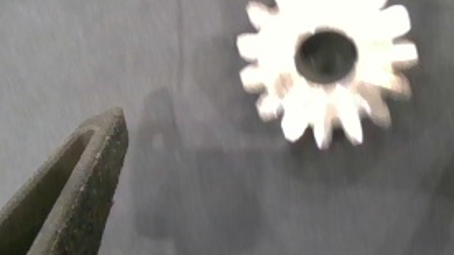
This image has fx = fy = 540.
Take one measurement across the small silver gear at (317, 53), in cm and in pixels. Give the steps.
Real size ≈ 3.9 cm
Edge pixels: (250, 61), (414, 44)
Size in the image = sqrt((414 - 250)^2 + (61 - 44)^2) = 165 px
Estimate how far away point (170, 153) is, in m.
0.164
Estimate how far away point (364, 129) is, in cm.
15.4
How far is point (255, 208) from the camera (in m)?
0.166
